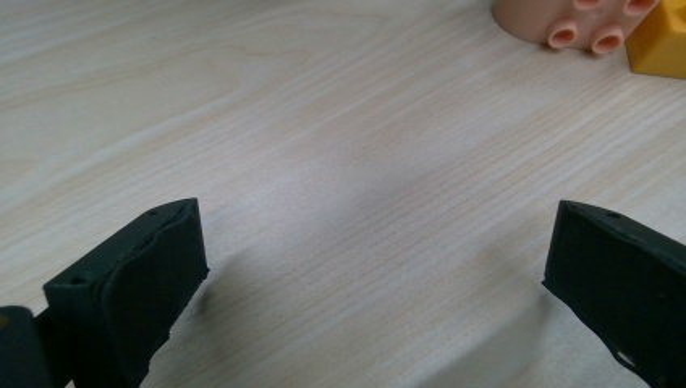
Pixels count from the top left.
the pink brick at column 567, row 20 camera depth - 127 millimetres
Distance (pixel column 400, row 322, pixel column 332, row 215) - 37 millimetres
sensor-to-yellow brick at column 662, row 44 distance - 122 millimetres
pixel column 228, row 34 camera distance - 146 millimetres
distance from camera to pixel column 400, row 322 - 95 millimetres
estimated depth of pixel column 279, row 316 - 97 millimetres
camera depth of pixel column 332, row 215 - 109 millimetres
